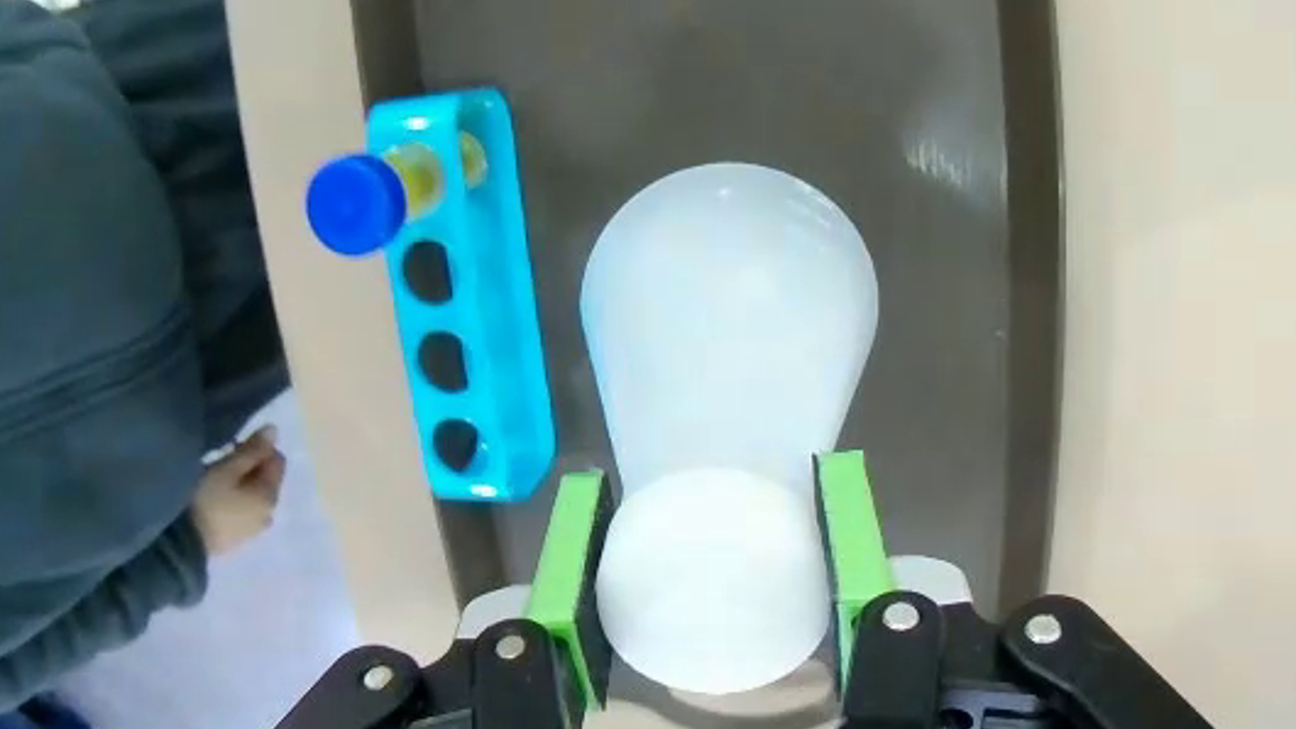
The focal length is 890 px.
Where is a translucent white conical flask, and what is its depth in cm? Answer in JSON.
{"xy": [727, 316], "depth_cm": 18.9}
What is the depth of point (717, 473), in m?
0.13
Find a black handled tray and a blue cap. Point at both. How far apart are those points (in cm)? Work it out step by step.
Black handled tray: at (996, 165), depth ≈ 34.4 cm
Blue cap: at (355, 204), depth ≈ 28.6 cm
Difference in the image plane ≈ 24.3 cm
Depth difference = 34.4 - 28.6 = 5.8 cm
Total distance = sqrt(difference in the image plane^2 + depth difference^2) = sqrt(24.3^2 + 5.8^2) = 25.0 cm
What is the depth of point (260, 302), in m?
0.57
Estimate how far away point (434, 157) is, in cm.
33.6
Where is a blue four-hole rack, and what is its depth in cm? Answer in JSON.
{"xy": [460, 348], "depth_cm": 37.4}
